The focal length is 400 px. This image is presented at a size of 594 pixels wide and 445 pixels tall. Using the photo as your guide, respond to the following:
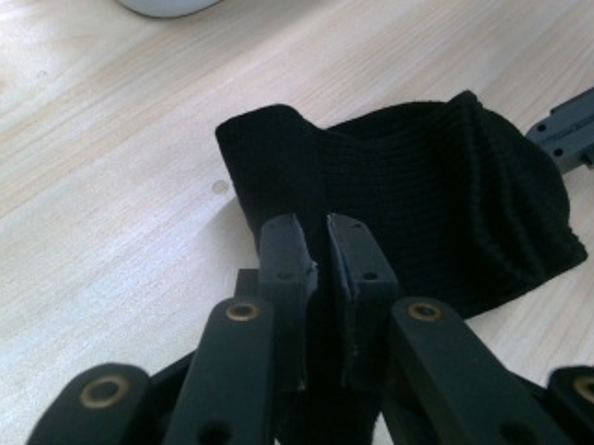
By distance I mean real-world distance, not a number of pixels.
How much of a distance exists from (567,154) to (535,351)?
7.7cm

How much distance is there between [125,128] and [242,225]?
6.0 centimetres

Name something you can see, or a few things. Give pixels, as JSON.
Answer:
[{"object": "cloth", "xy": [437, 203]}]

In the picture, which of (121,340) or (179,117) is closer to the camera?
(121,340)

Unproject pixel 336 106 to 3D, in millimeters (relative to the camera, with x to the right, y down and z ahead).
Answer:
(18, -52, 183)

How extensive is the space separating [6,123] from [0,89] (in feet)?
0.051

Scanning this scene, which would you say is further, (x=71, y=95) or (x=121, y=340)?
(x=71, y=95)

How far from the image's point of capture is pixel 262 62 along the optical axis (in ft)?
0.596

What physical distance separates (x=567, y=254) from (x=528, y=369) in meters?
0.076

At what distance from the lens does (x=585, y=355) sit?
168mm

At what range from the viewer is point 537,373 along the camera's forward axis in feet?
0.525

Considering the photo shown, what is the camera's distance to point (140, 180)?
149 mm

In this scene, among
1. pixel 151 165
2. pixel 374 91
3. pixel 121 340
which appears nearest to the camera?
pixel 121 340

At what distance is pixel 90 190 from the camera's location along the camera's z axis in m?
0.143

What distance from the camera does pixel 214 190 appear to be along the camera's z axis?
0.507 ft

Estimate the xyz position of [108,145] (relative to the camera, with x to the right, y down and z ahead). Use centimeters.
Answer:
(-7.3, -3.0, 15.0)

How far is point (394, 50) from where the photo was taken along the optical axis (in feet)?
0.667

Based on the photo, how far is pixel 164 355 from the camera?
0.130 metres
